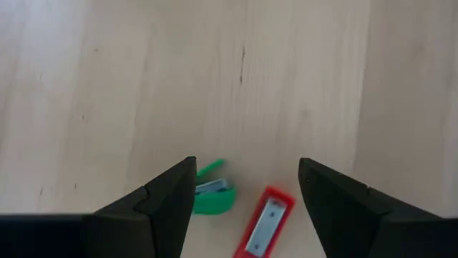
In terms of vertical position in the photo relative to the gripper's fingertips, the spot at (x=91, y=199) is further down.
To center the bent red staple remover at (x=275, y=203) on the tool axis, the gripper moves 1.7 centimetres right and 3.2 centimetres down.
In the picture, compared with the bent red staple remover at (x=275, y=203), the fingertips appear higher.
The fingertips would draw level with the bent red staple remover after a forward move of 1.5 centimetres.
